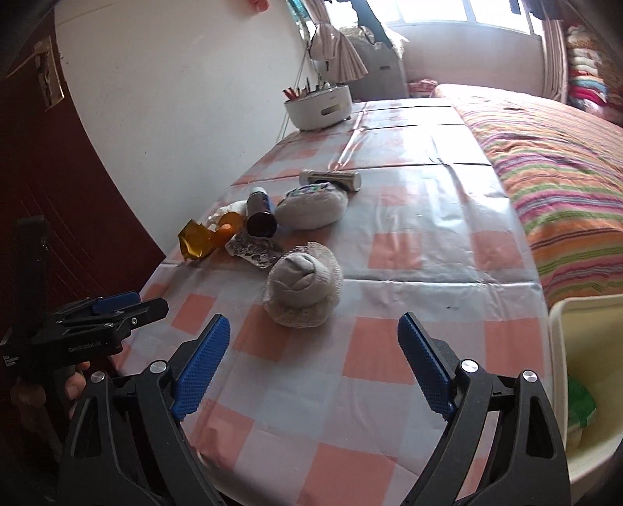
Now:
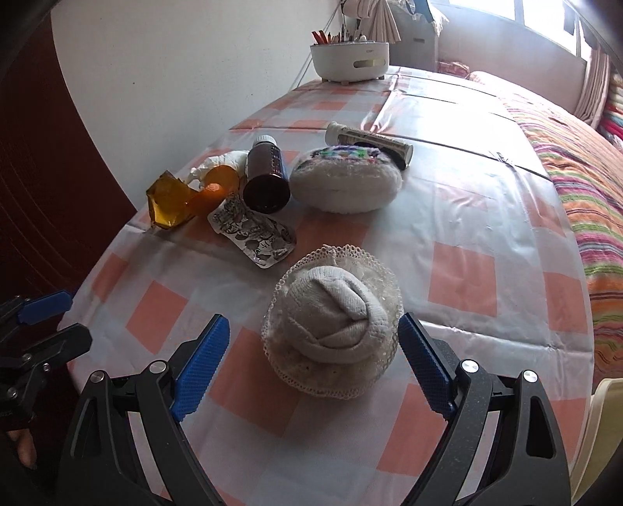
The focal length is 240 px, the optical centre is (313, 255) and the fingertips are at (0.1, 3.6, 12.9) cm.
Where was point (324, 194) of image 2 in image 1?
[296, 218]
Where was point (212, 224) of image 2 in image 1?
[228, 250]
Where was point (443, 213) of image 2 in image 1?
[382, 215]
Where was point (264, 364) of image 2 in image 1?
[266, 320]
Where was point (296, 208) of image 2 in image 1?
[283, 232]
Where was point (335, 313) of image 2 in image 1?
[297, 271]
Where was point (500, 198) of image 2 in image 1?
[433, 192]
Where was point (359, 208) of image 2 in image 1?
[320, 223]
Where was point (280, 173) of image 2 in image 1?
[268, 211]
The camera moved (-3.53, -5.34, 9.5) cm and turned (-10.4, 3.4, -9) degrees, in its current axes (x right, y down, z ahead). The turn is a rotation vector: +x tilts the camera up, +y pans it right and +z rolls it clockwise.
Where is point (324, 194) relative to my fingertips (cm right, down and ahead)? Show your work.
Same point in image 1: (296, 218)
Lens distortion: small
Corrected for the turn = (296, 218) rotated by (10.4, -3.4, 9) degrees = (290, 168)
Disparity in x = 290 - 324 = -34 px
Pixels from centre = 290 - 313 = -23 px
Depth = (focal length * move right - pixels from centre * move ahead) / disparity = (240 * (-3.53) - (-23) * 9.5) / (-34) = (-847.2 - (-218.5)) / (-34) = -628.7 / (-34) = 18.5 cm
Right of the camera = (x - centre x) * depth / focal length = (324 - 313) * 18.5 / 240 = 0.8 cm
Down from the camera = (y - centre y) * depth / focal length = (194 - 255) * 18.5 / 240 = -4.7 cm
From the fingertips = (right, down, depth) - fingertips = (0.8, -4.7, 18.5) - (0.1, 3.6, 12.9) = (0.7, -8.3, 5.6) cm
If I closed now, would that point be between the fingertips? no
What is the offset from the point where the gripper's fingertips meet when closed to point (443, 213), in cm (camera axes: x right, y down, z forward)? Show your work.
Same point in image 1: (382, 215)
Lens distortion: too large to triangulate
Depth by eye: about 19.0 cm
Right of the camera: about 11.7 cm
Down from the camera: about -3.7 cm
From the fingertips = (right, down, depth) - fingertips = (11.7, -3.7, 19.0) - (0.1, 3.6, 12.9) = (11.6, -7.3, 6.1) cm
If I closed now, would that point be between the fingertips? no
